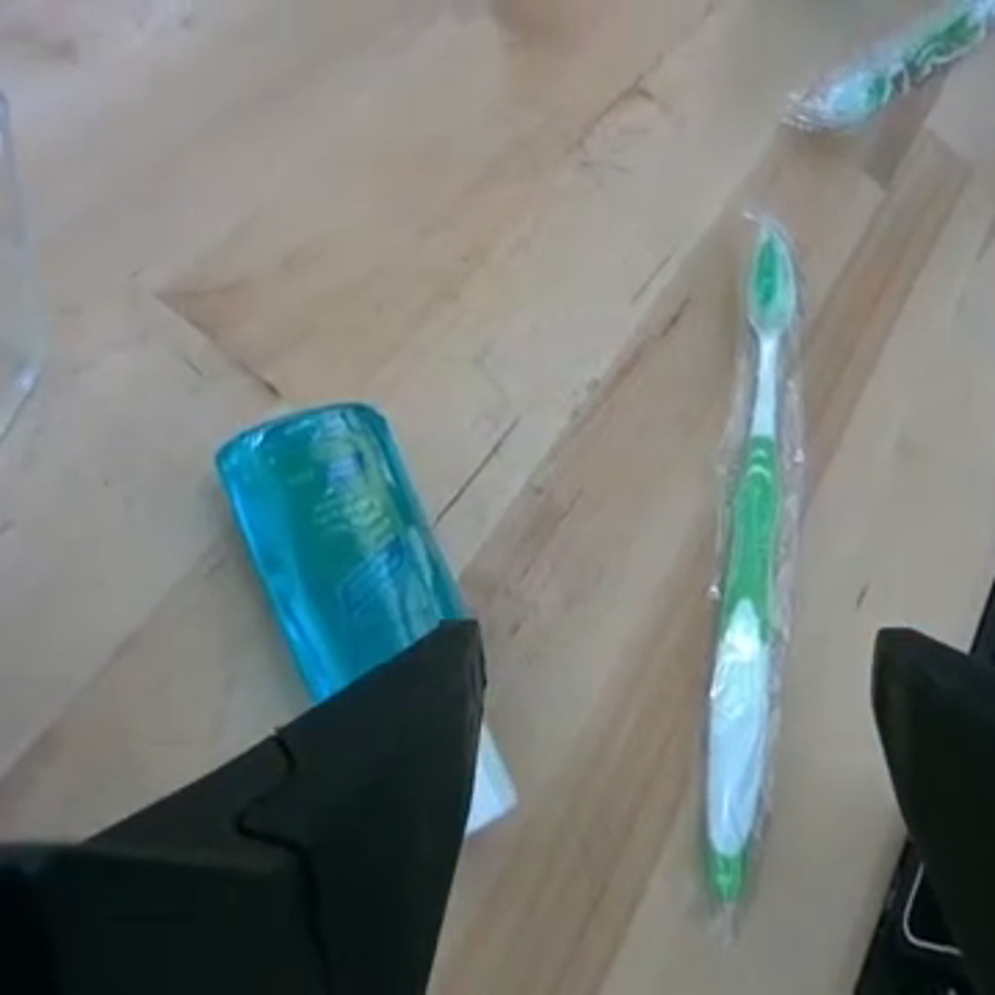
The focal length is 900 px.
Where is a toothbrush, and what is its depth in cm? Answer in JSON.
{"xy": [742, 689], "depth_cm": 21.9}
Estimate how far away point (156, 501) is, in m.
0.181
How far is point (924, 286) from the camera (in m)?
0.311
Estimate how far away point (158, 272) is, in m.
0.195
